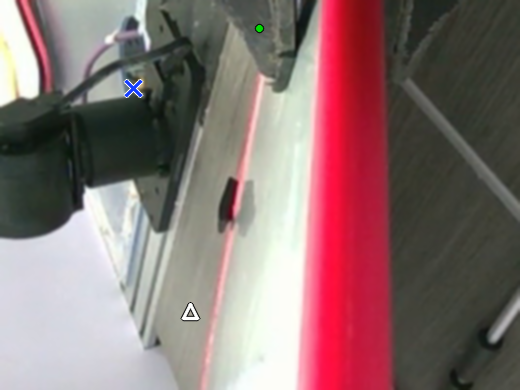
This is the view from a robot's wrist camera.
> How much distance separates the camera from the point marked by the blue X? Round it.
Depth: 61 centimetres.
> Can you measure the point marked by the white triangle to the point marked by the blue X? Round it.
That's roughly 19 centimetres.
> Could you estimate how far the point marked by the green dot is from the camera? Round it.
Roughly 12 centimetres from the viewpoint.
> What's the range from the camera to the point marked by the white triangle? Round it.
Close to 64 centimetres.
